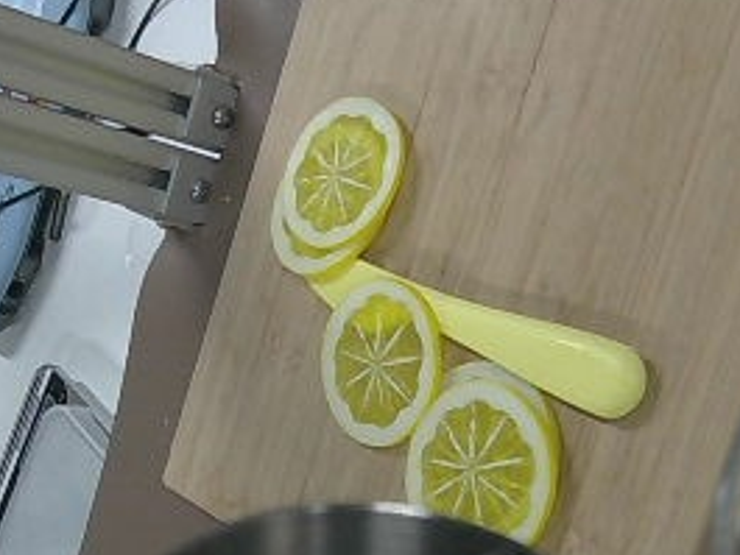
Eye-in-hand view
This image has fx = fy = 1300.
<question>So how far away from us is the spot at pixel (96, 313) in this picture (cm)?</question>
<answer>Roughly 81.2 cm</answer>
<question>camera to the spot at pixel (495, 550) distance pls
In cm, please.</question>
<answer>Roughly 17.5 cm</answer>
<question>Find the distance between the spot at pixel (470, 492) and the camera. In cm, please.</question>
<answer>Roughly 40.6 cm</answer>
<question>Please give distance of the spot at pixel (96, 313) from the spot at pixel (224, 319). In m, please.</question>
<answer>Roughly 0.311 m</answer>
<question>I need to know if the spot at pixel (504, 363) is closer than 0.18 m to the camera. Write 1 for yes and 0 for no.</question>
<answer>0</answer>
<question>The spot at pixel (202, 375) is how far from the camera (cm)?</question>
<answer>Roughly 52.6 cm</answer>
